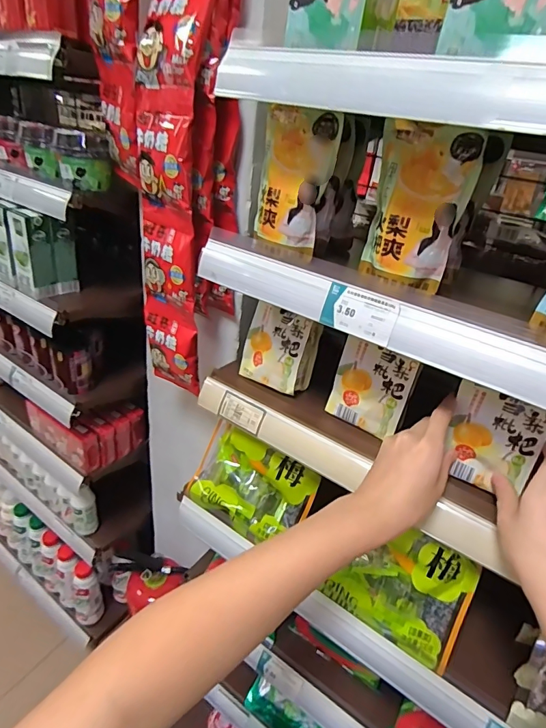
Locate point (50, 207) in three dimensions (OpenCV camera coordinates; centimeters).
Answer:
(-32.7, -23.1, 62.8)

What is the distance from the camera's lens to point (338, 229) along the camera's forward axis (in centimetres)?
49.9

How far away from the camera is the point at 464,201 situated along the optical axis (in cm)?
36.2

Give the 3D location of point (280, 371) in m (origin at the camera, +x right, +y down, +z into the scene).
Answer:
(0.010, 0.009, 0.525)

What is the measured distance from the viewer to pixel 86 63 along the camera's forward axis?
558mm

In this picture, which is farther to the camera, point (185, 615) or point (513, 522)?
point (513, 522)

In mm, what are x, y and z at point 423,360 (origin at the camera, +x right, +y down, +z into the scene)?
(133, -3, 377)

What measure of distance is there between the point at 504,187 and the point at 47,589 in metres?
1.311

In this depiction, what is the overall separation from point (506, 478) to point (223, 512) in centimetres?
34.6

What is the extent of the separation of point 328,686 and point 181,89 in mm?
781

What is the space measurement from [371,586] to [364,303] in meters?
0.312

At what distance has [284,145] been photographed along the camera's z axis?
413 millimetres

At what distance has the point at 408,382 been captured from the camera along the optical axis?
44.7 centimetres

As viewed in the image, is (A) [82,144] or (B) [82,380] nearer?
(A) [82,144]

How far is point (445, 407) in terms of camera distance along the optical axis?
419mm

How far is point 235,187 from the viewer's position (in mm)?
543

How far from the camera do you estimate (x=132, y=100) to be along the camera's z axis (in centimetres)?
51.2

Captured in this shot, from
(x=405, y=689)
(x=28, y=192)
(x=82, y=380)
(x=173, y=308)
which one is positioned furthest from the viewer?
(x=82, y=380)

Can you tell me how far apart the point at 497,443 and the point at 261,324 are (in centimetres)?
28.9

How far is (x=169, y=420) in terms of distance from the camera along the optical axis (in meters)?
0.858

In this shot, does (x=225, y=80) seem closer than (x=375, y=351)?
Yes

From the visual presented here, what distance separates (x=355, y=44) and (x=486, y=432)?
1.185 ft

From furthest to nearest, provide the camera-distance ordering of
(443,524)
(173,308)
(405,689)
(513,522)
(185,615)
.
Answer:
(173,308) → (405,689) → (443,524) → (513,522) → (185,615)
